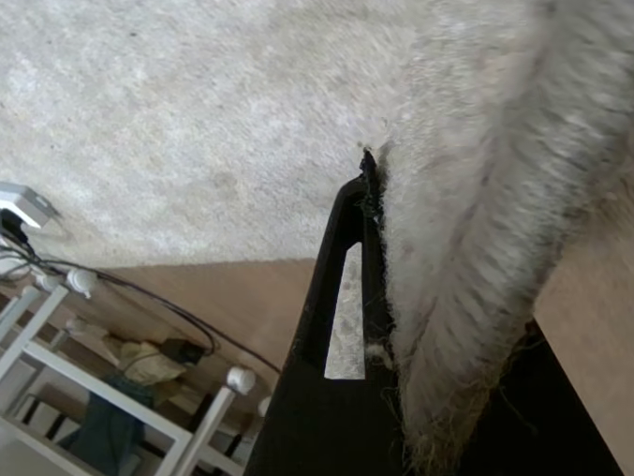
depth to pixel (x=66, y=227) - 88.5 cm
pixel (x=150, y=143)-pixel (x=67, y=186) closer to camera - pixel (x=150, y=143)
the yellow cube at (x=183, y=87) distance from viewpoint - not in the image
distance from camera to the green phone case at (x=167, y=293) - no green phone case in this image
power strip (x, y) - (x=2, y=201)
